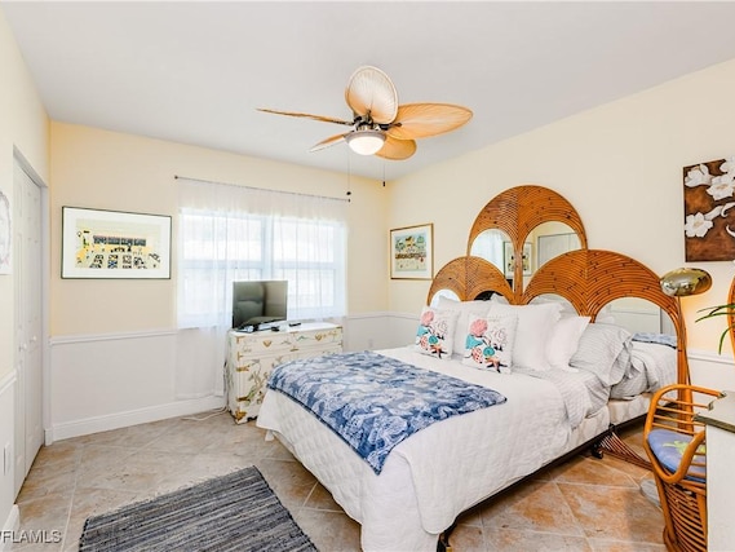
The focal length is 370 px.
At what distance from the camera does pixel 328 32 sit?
2.03 m

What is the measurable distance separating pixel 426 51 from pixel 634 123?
1717 mm

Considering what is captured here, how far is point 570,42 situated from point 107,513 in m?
3.82

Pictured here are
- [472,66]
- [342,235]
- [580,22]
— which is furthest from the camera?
[342,235]

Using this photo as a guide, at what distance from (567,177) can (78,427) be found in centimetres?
477

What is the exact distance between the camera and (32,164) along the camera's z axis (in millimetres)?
2638

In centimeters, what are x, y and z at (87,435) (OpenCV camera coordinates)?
(-246, 140, 340)

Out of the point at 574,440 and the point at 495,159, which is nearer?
the point at 574,440

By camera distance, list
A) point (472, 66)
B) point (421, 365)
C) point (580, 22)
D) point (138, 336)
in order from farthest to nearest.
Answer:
1. point (138, 336)
2. point (421, 365)
3. point (472, 66)
4. point (580, 22)

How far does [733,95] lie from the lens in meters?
2.21

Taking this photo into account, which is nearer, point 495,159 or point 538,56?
point 538,56

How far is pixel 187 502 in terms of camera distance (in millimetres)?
2338

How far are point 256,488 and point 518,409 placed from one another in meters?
1.75

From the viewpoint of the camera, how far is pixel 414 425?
1.78m

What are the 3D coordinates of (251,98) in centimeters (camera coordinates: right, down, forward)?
(-86, -132, 283)

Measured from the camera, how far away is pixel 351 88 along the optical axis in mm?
1895

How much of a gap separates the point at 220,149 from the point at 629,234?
3894 mm

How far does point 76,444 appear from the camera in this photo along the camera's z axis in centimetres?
323

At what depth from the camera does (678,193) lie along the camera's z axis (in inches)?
96.8

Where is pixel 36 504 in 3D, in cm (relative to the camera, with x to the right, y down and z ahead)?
(-201, 139, 237)

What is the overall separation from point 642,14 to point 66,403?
16.2 ft

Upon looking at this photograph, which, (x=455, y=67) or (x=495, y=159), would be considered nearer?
(x=455, y=67)

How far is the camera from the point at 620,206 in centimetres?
277
